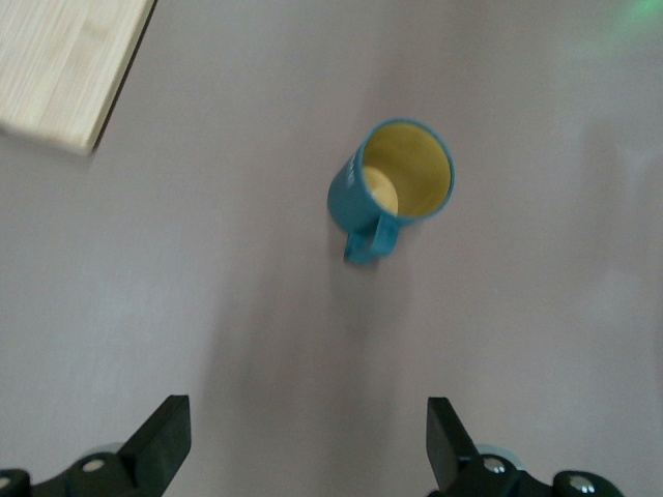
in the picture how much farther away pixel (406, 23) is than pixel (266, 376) about 11.1 cm
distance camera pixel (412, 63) about 44.2 cm
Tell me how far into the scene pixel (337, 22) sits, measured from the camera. about 42.0 cm
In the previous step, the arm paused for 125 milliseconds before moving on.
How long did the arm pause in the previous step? 125 milliseconds
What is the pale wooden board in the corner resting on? A smooth greyish surface
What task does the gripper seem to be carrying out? It seems to be getting ready to pick up the mug.
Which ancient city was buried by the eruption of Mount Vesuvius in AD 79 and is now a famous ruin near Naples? The city was Pompeii.
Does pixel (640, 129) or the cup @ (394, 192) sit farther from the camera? pixel (640, 129)
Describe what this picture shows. A blue mug with a yellow inside lies on a smooth greyish surface, with part of a pale wooden board at the top left and two black gripper fingers at the bottom.
